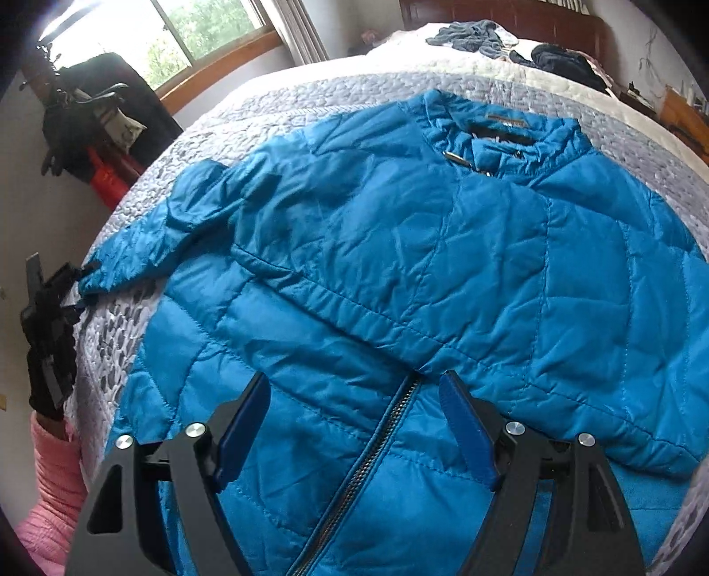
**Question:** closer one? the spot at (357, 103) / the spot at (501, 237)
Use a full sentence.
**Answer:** The spot at (357, 103) and the spot at (501, 237) differ in depth, and the closer of them is the spot at (501, 237).

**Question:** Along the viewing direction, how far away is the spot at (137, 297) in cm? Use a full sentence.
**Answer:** Looking through the camera, the spot at (137, 297) is about 25.6 cm away.

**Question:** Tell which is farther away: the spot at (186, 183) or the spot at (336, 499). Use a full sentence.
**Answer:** Given the spot at (186, 183) and the spot at (336, 499), the farther one from the lens is the spot at (186, 183).

